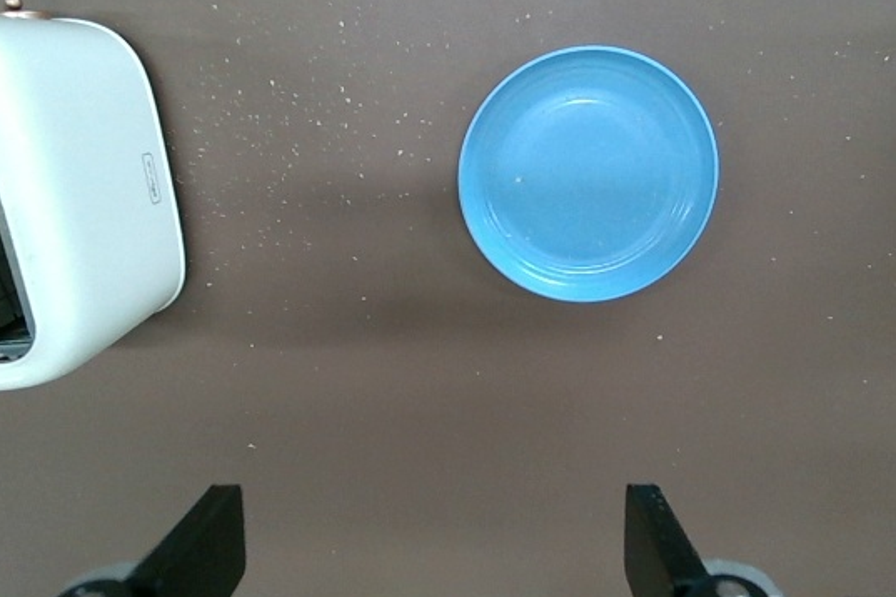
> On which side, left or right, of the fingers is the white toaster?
left
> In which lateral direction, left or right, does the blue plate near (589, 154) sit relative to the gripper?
right
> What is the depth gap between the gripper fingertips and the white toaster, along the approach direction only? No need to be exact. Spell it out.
nine inches
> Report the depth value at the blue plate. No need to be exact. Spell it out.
twenty inches
